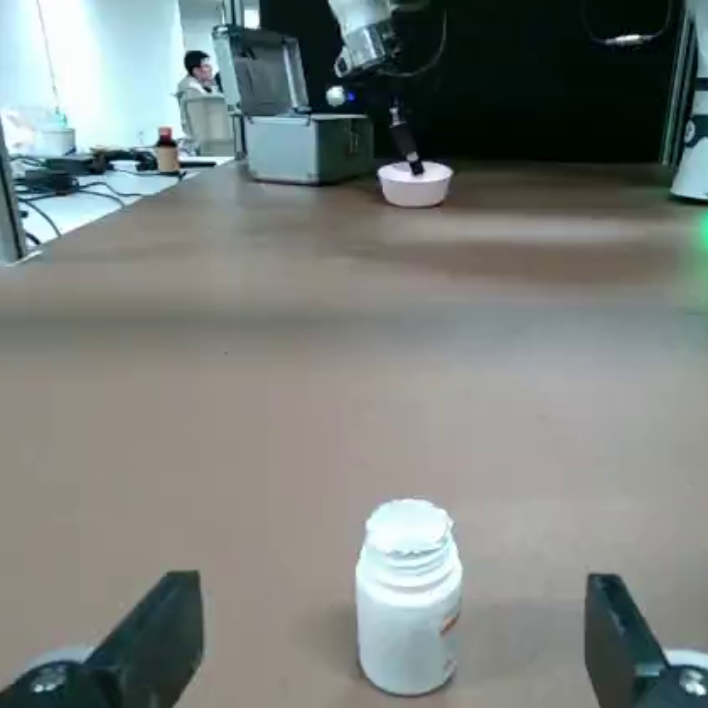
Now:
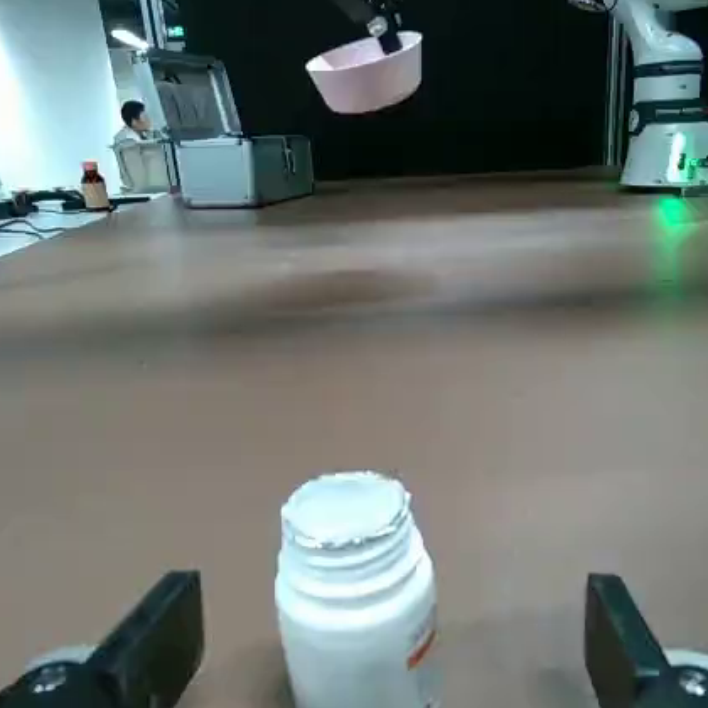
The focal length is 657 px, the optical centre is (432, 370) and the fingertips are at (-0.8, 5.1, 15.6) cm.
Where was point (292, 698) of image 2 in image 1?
[357, 644]
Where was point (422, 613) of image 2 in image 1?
[452, 602]
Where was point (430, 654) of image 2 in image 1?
[456, 627]
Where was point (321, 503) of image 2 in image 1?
[393, 521]
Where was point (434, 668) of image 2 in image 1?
[457, 635]
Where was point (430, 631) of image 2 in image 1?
[457, 613]
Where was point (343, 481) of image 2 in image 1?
[407, 505]
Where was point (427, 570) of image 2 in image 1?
[458, 574]
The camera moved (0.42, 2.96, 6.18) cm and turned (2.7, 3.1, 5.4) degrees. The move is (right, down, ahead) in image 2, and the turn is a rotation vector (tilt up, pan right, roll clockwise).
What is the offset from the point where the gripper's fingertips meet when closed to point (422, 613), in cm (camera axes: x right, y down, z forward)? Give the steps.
Same point in image 1: (452, 602)
Lens distortion: small, but the point shifts too little to triangulate reliably
Depth ≈ 13.5 cm
Right of the camera = (x − centre x) × depth / focal length = (422 − 432) × 13.5 / 657 = -0.2 cm
Down from the camera = (y − centre y) × depth / focal length = (613 − 370) × 13.5 / 657 = 5.0 cm
From the fingertips = (right, down, depth) − fingertips = (-0.2, 5.0, 13.5) − (-0.8, 5.1, 15.6) = (0.6, -0.1, -2.1) cm
Between the fingers? yes
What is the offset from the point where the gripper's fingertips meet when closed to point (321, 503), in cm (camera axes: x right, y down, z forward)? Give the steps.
Same point in image 1: (393, 521)
Lens distortion: small
With the camera's turn undone = (393, 521) rotated by (-2.7, -3.1, -5.4) degrees = (373, 559)
Shift in y = 559 − 503 = 56 px
Pixels from centre = 559 − 370 = 189 px
Depth = (focal length × move down − pixels from centre × move ahead) / shift = (657 × 2.96 − 189 × 6.18) / 56 = (1944.72 − 1168.02) / 56 = 776.7 / 56 = 13.9 cm
Right of the camera = (x − centre x) × depth / focal length = (321 − 432) × 13.9 / 657 = -2.3 cm
Down from the camera = (y − centre y) × depth / focal length = (503 − 370) × 13.9 / 657 = 2.8 cm
From the fingertips = (right, down, depth) − fingertips = (-2.3, 2.8, 13.9) − (-0.8, 5.1, 15.6) = (-1.5, -2.3, -1.7) cm
Between the fingers? no
